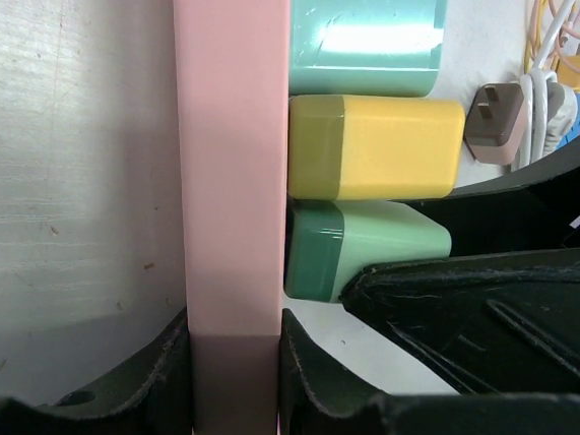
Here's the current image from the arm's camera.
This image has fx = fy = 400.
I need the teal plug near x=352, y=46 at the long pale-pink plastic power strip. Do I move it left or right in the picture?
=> left
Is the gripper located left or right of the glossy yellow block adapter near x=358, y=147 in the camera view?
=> left
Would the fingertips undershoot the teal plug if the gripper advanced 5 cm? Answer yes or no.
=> No
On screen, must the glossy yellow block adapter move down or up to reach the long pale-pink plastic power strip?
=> up
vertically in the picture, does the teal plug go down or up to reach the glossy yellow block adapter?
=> down
